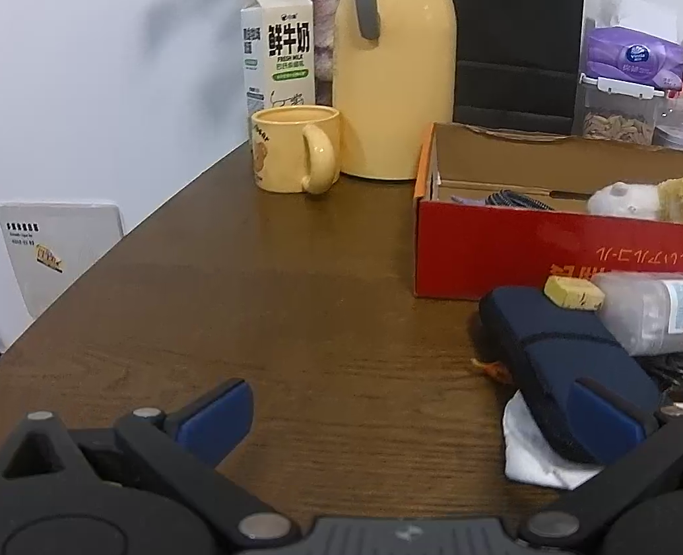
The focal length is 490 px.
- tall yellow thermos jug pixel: 393,51
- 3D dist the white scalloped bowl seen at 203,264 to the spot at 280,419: can't see any white scalloped bowl
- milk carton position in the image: 278,44
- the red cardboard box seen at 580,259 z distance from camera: 29 cm
